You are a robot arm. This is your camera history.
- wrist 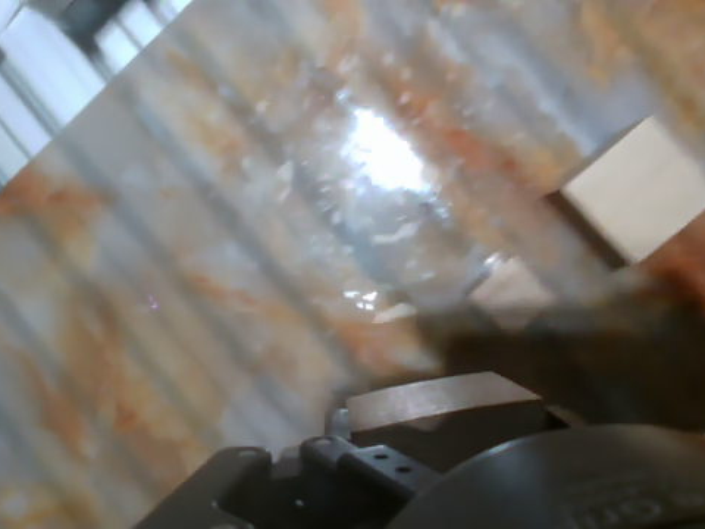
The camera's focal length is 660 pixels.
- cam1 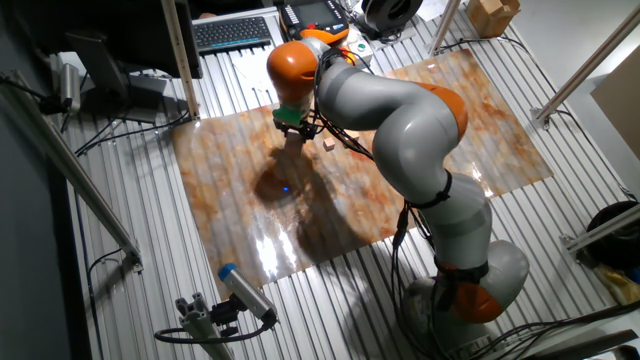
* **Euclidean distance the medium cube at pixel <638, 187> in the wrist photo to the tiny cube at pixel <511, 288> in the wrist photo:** 73 mm
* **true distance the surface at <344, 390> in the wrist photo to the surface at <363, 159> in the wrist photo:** 127 mm
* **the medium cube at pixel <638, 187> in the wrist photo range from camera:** 308 mm
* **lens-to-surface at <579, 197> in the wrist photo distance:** 309 mm
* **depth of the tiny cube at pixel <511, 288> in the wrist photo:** 329 mm
